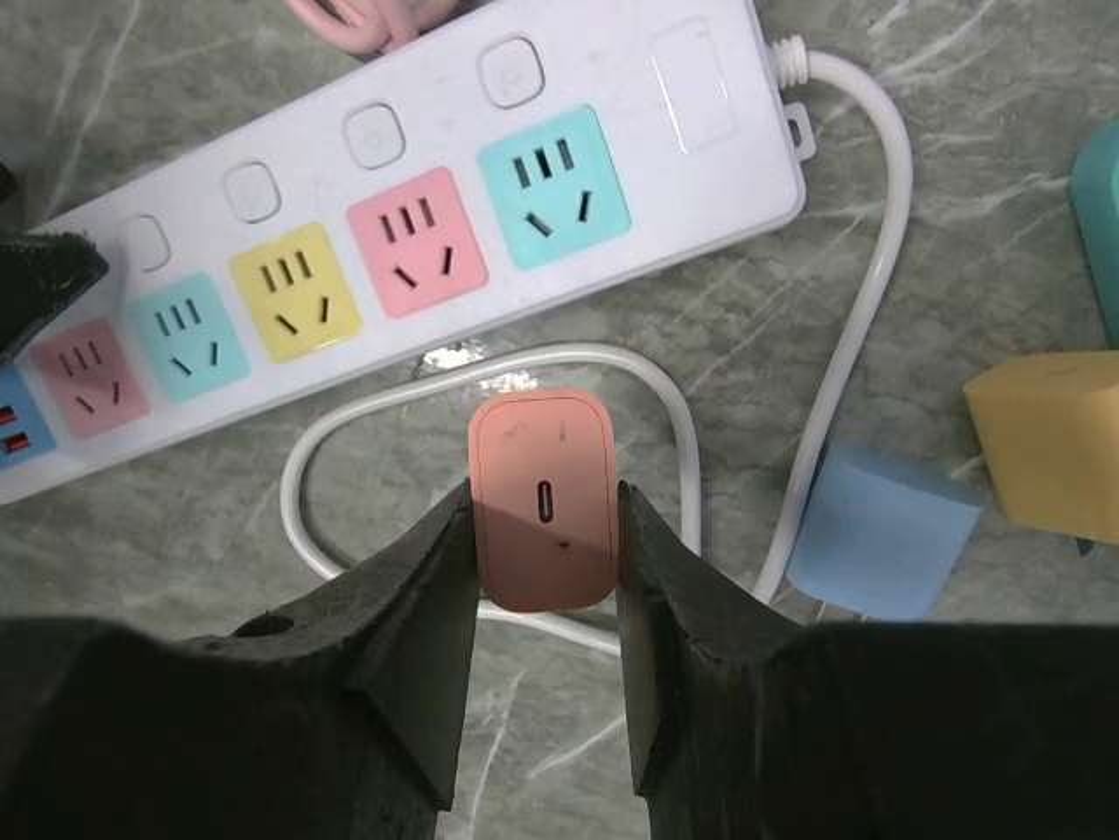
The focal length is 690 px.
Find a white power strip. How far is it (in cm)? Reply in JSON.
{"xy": [394, 245], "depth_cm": 19.4}
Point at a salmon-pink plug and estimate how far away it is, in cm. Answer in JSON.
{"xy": [542, 469], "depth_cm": 12.9}
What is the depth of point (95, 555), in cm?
28.4
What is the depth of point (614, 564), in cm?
13.2
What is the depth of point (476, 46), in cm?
17.7
